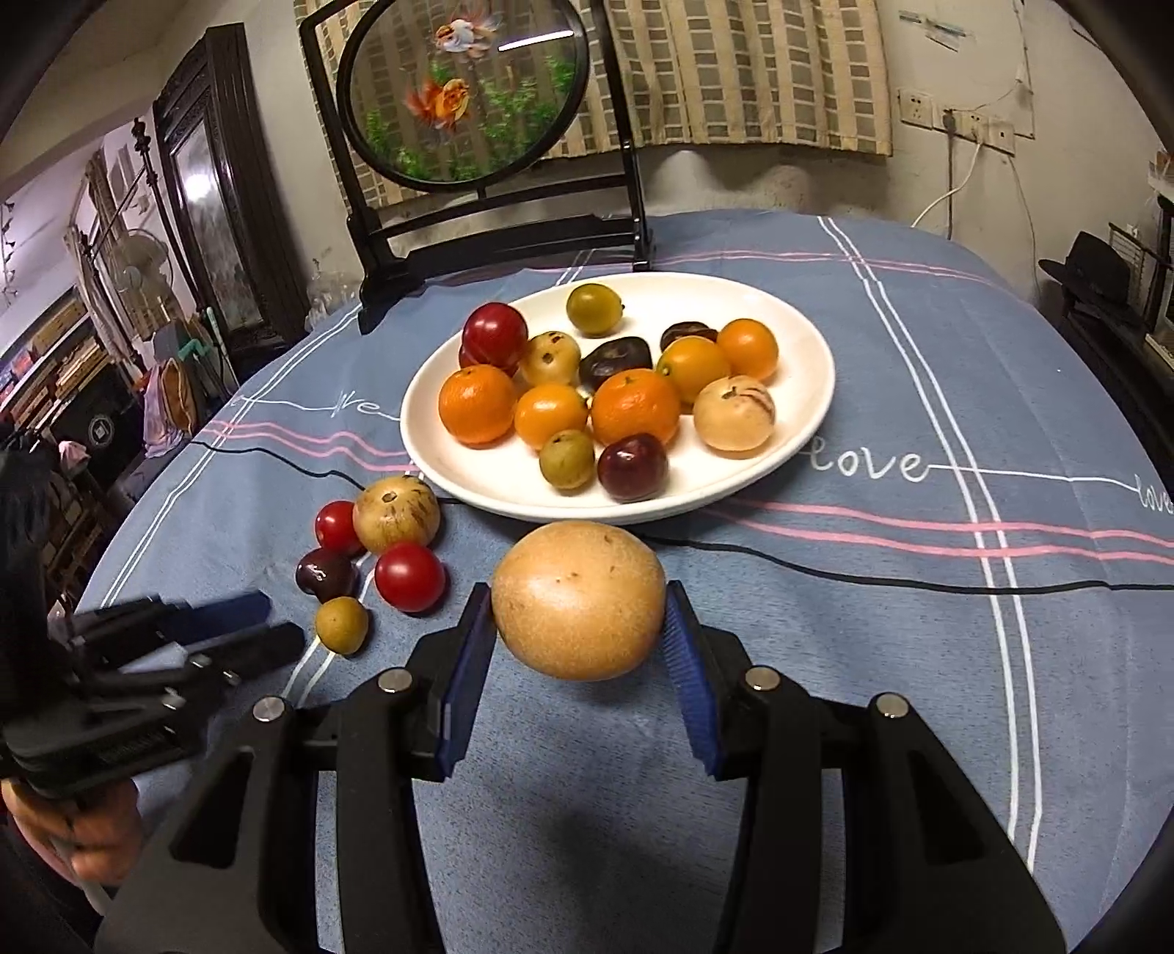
Is the tan fruit located at (577,591) too wide for gripper fingers that max out at 90mm?
[1] No
[2] Yes
1
The tan fruit located at (577,591) is fixed. To meet it, should the white plate located at (499,478) go farther from the camera or closer to the camera? Select one of those two.
[1] farther
[2] closer
2
